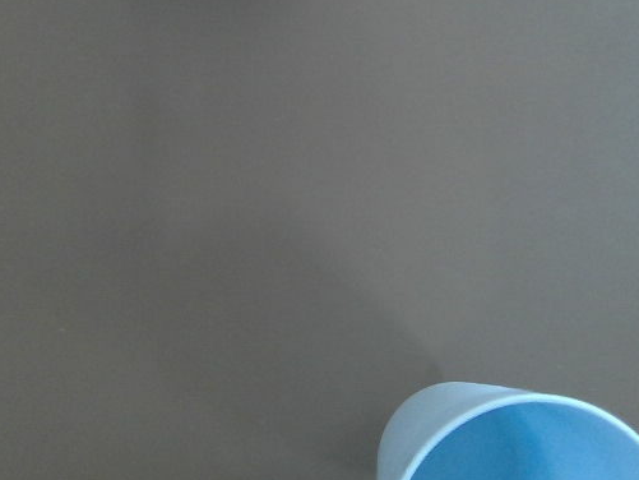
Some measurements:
Q1. Estimate how far from the lens the spot at (577, 354) is. (in meters) Round it.
A1. about 0.25 metres

Q2. If I'm looking through this camera, how far away is the spot at (472, 96)? (in meters) Round it.
A2. about 0.25 metres

Q3. How far is the spot at (143, 79) from me, looking through this camera? (in meters) Round it.
A3. about 0.23 metres

Q4. Is the spot at (157, 45) less than 0.38 metres out from the lens? Yes or no?
A4. yes

Q5. How far away does the spot at (283, 333) sit from the point where this was shot? (in meters) Round it.
A5. about 0.24 metres

Q6. the depth at the spot at (189, 23)? (in meters) Round it.
A6. about 0.23 metres

Q7. Estimate depth: the spot at (492, 169). (in meters) Round it.
A7. about 0.25 metres

